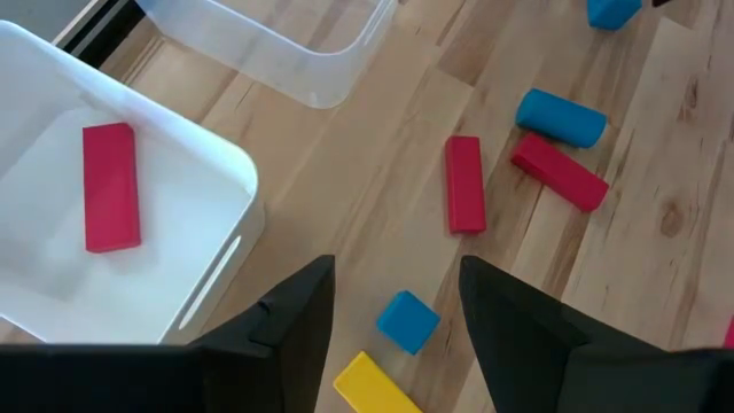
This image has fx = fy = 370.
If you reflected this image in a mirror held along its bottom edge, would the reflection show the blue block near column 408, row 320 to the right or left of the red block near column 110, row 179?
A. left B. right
B

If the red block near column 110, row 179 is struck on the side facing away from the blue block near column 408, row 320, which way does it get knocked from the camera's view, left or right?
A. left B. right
B

